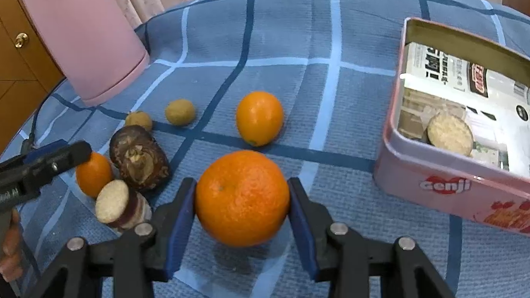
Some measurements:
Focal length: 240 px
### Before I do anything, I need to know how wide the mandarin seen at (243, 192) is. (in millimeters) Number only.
43

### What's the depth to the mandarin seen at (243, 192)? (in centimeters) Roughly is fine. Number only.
10

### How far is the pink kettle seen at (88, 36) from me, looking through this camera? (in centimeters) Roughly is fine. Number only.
26

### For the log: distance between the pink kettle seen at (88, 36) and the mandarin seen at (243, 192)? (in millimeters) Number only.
302

